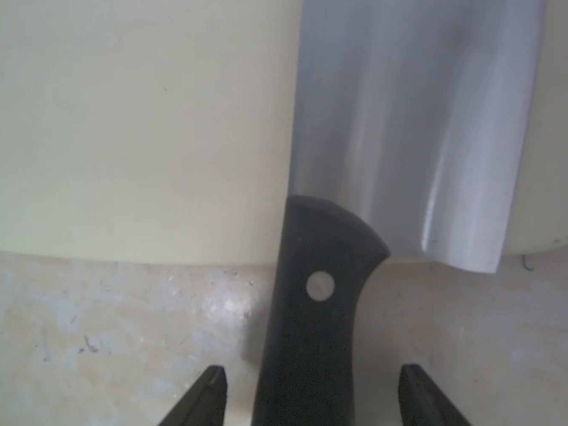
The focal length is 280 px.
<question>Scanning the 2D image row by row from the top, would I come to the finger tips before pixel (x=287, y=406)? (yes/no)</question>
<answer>Yes</answer>
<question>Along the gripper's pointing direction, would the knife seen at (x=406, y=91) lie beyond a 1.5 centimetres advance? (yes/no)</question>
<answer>Yes</answer>
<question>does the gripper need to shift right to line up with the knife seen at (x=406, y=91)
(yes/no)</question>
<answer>Yes</answer>
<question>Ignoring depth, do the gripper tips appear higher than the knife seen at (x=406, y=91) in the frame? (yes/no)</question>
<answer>No</answer>
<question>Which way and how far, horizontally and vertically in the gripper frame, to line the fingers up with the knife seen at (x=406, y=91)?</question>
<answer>2.7 centimetres to the right / 7.7 centimetres up</answer>
